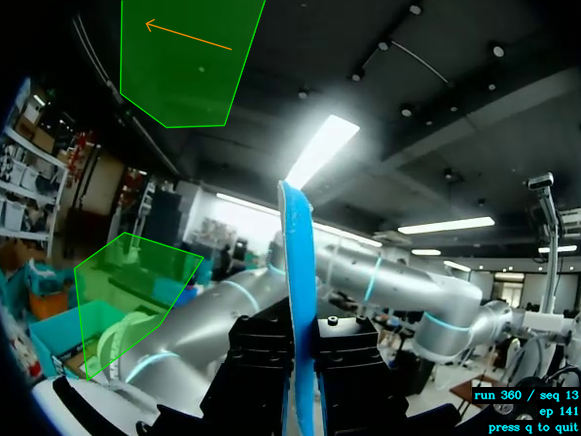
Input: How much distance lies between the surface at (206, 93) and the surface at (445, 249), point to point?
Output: approx. 22.7ft
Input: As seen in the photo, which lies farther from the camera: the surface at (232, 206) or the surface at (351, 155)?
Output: the surface at (232, 206)
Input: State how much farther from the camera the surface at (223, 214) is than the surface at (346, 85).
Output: approx. 10.2ft
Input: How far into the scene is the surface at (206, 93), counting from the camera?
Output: approx. 8.1ft
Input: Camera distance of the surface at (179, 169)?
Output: approx. 14.4ft
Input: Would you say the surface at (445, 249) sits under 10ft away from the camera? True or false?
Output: false
